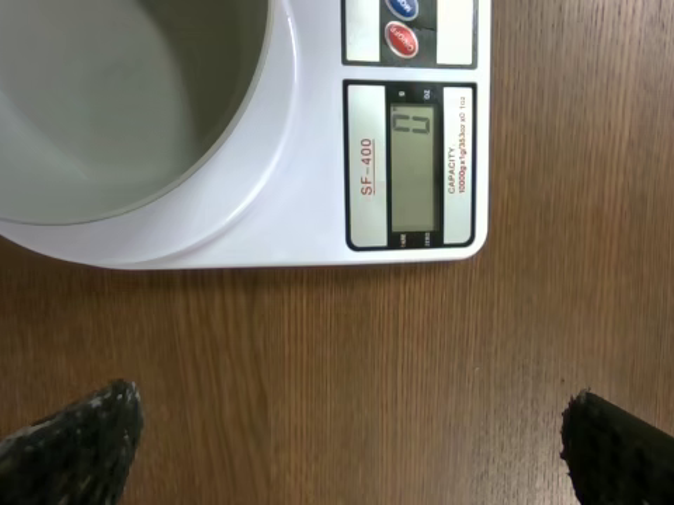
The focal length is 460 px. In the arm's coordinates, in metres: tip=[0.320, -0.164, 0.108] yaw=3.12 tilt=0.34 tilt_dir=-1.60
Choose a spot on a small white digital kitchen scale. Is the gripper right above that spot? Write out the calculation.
Small white digital kitchen scale: at (339, 181)
Going straight down, the gripper lands at: (358, 295)
Error right in the picture ≈ -0.008 m
Error up in the picture ≈ 0.051 m
Picture right, in the arm's axes = (cos(yaw), sin(yaw)) = (cos(3.12), sin(3.12)) = (-1.000, 0.022)
Picture up, in the arm's axes = (-sin(yaw), cos(yaw)) = (-0.022, -1.000)
Move = error right · picture right + error up · picture up = -0.008 · (-1.000, 0.022) + 0.051 · (-0.022, -1.000) = (0.007, -0.051) m
Goal = tip + move = (0.320, -0.164) + (0.007, -0.051) = (0.327, -0.215) m
Length of the move = √(0.007² + (-0.051)²) = 0.051 m
Lined up (within 0.02 m)? 0.051 ≥ 0.02, so no
